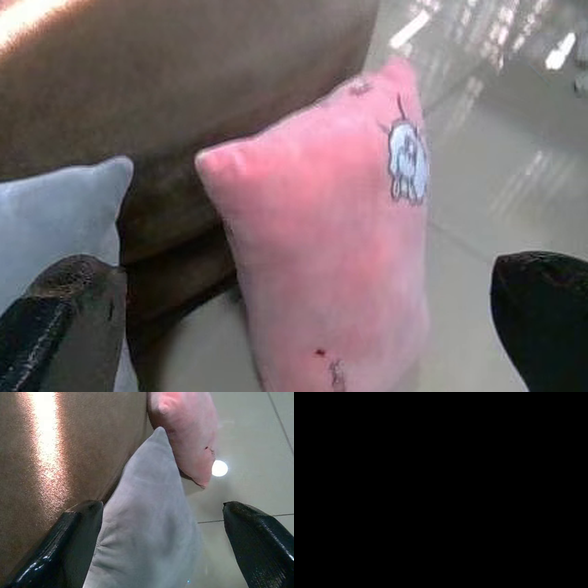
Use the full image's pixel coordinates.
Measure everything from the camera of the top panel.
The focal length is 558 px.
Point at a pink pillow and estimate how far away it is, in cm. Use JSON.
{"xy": [337, 267], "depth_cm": 50.1}
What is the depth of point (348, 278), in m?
0.512
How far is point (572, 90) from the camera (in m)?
1.157
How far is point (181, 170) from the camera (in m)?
0.463
